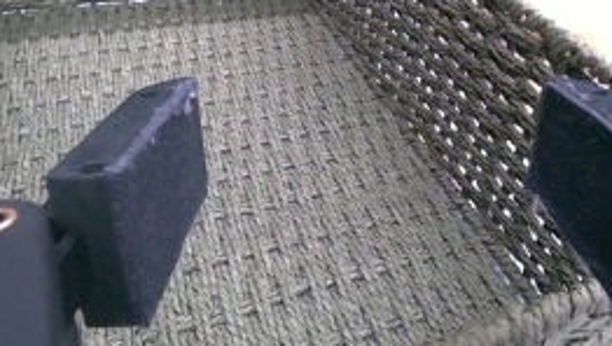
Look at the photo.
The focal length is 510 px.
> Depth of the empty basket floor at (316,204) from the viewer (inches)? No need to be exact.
11 inches
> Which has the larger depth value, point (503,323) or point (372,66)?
Point (372,66)
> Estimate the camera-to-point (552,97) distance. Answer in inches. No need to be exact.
4 inches
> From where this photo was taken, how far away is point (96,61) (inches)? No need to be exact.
14 inches
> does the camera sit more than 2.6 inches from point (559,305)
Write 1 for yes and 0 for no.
1
